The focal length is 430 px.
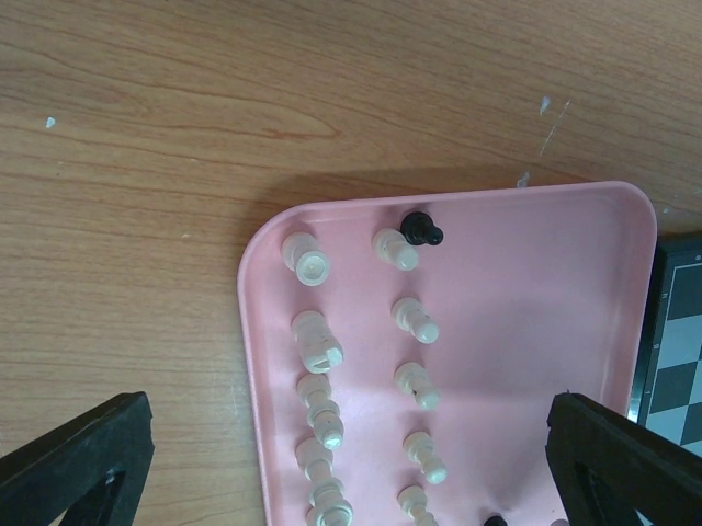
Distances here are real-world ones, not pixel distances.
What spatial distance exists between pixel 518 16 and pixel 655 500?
0.198 m

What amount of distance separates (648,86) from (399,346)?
0.612 feet

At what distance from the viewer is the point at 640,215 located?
0.228 m

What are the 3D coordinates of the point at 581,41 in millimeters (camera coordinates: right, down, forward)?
(112, -107, 203)

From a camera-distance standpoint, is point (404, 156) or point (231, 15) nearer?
point (231, 15)

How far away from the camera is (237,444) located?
0.692 ft

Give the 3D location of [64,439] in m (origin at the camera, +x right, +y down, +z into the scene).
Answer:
(-0.046, 0.029, 0.069)

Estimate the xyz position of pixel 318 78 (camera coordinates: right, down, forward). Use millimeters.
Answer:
(-12, -77, 176)

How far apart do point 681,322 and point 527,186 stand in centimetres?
13.3

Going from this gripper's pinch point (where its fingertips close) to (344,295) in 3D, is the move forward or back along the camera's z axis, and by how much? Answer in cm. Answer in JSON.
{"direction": "forward", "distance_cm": 10.7}

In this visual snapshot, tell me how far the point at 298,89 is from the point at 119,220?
0.090 metres

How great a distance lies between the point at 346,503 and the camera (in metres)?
0.181

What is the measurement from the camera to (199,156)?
0.172 metres

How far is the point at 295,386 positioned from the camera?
0.684ft

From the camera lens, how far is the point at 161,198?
0.566 feet

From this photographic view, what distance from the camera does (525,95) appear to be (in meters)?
0.203

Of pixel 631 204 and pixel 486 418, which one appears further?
pixel 486 418

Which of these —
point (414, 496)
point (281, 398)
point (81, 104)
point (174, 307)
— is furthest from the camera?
point (414, 496)

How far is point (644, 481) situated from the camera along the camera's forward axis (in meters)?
0.065

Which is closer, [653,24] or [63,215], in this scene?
[63,215]

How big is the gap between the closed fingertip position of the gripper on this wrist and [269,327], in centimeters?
10.8

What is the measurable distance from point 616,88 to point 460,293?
0.131 metres

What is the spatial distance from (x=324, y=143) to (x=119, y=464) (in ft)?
0.462

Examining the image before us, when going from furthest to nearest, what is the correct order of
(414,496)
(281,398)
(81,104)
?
(414,496), (281,398), (81,104)

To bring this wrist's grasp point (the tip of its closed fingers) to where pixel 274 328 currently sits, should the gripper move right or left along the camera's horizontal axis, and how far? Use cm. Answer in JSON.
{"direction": "left", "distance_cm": 3.4}

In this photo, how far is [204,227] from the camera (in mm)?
180

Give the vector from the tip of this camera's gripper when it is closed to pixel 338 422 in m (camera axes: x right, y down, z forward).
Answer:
(-0.004, 0.031, 0.084)
